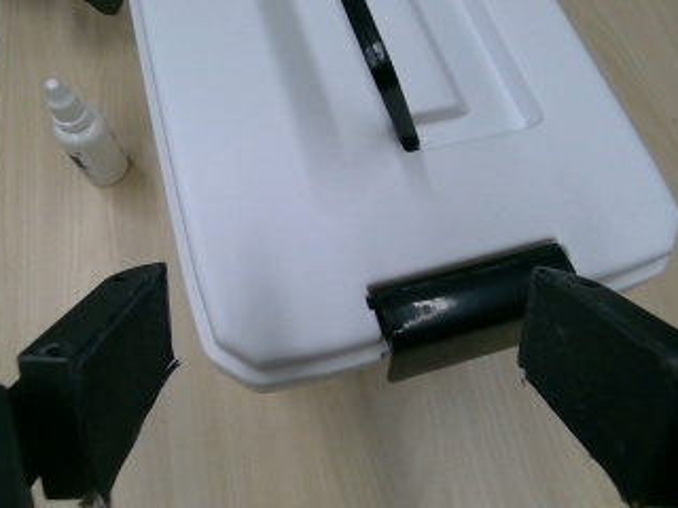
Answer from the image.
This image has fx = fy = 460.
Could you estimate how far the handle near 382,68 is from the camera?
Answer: About 15.9 centimeters from the camera.
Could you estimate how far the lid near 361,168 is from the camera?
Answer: About 16.4 centimeters from the camera.
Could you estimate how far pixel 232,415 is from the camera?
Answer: About 26.8 centimeters from the camera.
